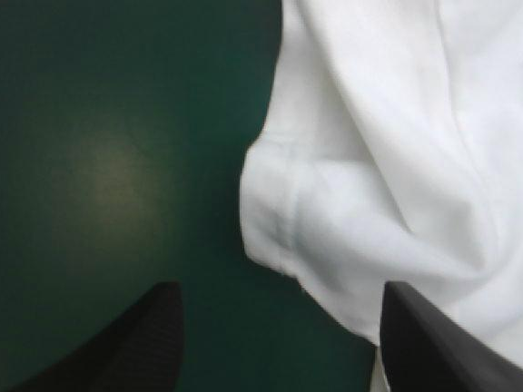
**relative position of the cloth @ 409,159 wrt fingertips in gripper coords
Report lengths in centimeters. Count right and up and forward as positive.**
[4.8, 2.4, 6.4]

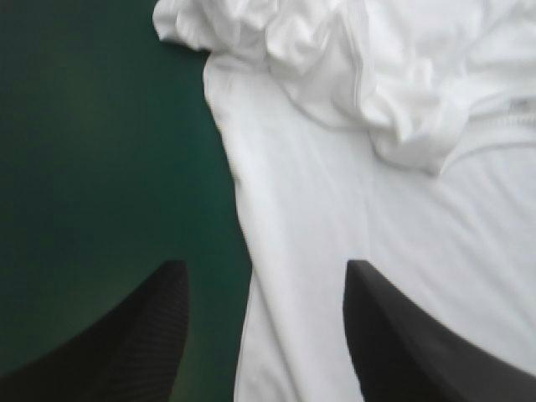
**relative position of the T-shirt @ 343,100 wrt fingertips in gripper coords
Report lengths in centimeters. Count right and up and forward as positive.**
[6.9, 0.9, 25.8]

